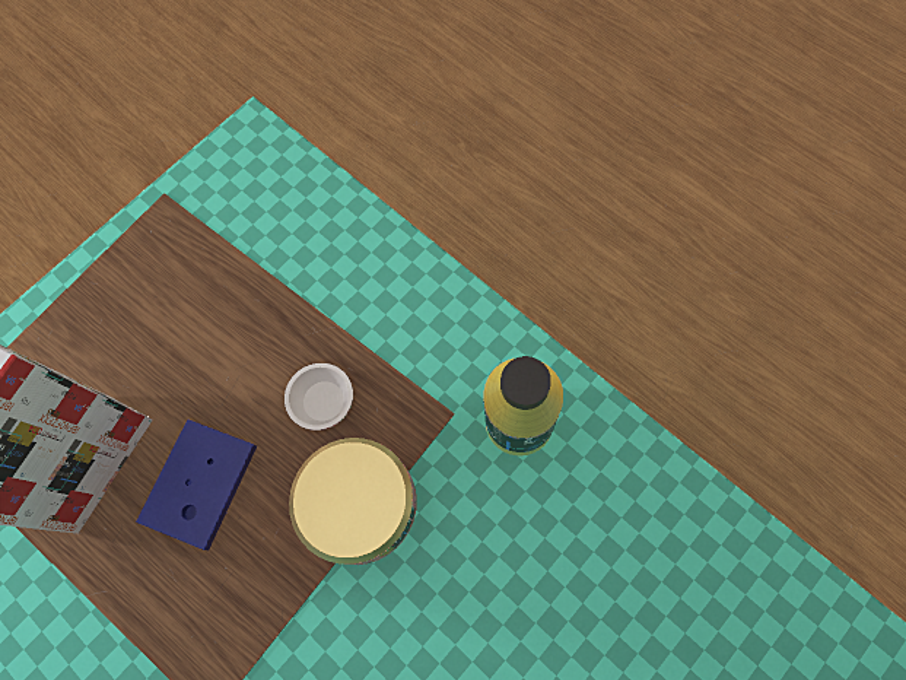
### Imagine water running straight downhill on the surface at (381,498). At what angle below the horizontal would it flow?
About 0 degrees

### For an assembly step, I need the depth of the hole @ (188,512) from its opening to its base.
About 0.7 centimeters

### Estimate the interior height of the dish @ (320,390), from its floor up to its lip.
About 1.5 centimeters

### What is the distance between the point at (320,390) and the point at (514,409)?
About 17.6 centimeters

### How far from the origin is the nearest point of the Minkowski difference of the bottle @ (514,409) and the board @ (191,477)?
About 17.2 centimeters

